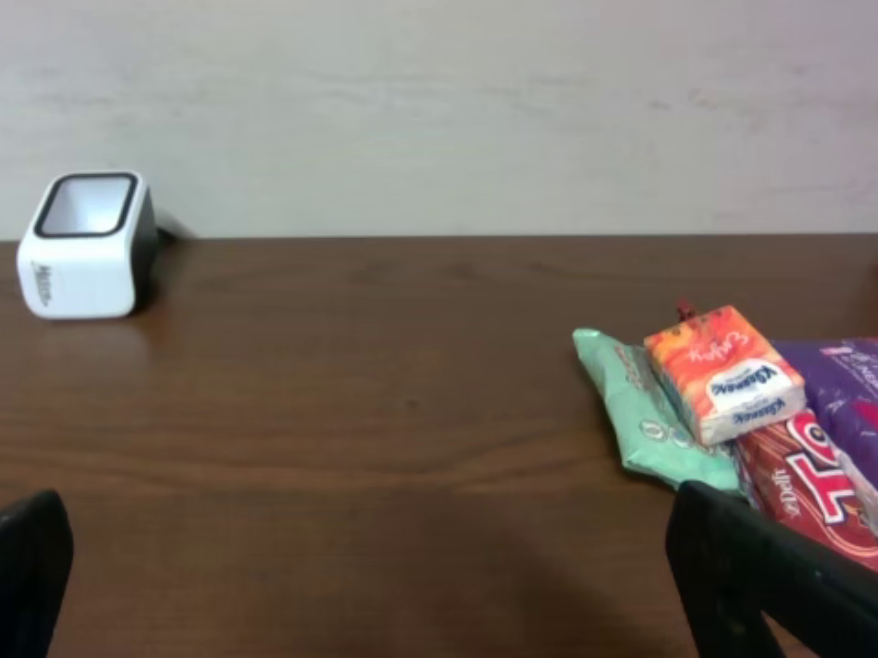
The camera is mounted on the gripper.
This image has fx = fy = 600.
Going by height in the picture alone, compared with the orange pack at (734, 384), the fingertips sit lower.
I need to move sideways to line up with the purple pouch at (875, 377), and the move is 28 centimeters to the right.
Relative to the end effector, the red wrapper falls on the right.
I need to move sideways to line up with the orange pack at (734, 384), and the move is 19 centimeters to the right.
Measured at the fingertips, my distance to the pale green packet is 27 centimeters.
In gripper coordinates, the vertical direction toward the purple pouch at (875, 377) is down.
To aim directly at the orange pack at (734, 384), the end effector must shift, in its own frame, down.
